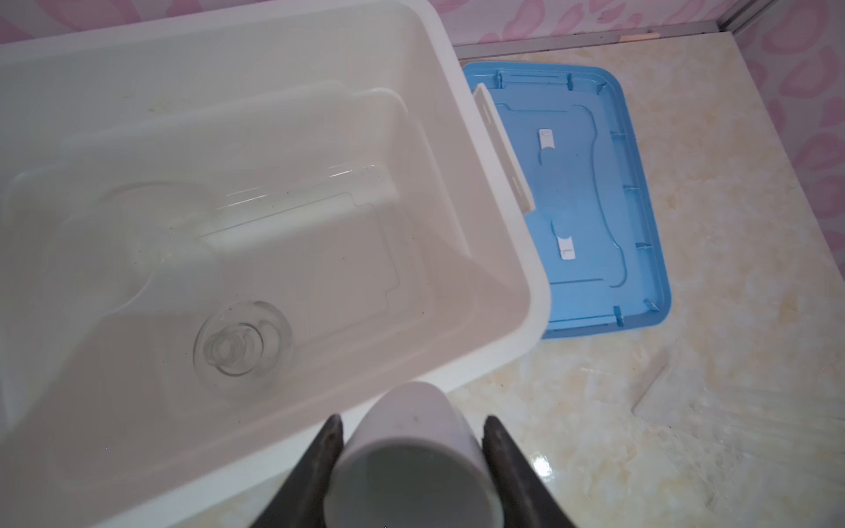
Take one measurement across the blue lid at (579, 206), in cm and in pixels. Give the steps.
Real size ≈ 34.3 cm
Edge pixels: (537, 63), (617, 330)
Size in the image = √((617 − 537)² + (330 − 63)²) = 279 px
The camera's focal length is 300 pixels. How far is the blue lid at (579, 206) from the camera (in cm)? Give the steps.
Depth = focal length × real size / size in the image = 300 × 34.3 / 279 = 36.9 cm
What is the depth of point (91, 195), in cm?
23.4
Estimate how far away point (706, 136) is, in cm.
44.2
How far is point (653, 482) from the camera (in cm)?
33.4
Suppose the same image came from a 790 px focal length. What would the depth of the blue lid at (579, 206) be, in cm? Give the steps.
Depth = focal length × real size / size in the image = 790 × 34.3 / 279 = 97.1 cm
